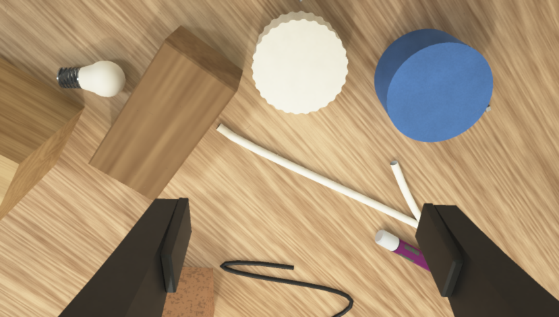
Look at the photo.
Operator: what's the real distance the bulb located at (93,78) to pixel (321,174)
Answer in metres. Roughly is fine. Return JSON.
Robot: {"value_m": 0.15}
Operator: How far into the scene is the cylinder located at (432,85), counting from the camera? Answer in metres. Roughly is fine. Return JSON.
Robot: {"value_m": 0.21}
Operator: how far away is the block located at (167,113) from the camera in this shot
Answer in metres. Roughly is fine. Return JSON.
Robot: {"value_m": 0.21}
Operator: Which of the cap located at (299,63) and pixel (321,174) is the camera farther from? Return JSON.
Robot: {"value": "pixel (321,174)"}
Operator: Please tell me the depth of pixel (393,316) as seen from the camera. Answer in metres. Roughly is fine. Return JSON.
Robot: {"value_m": 0.33}
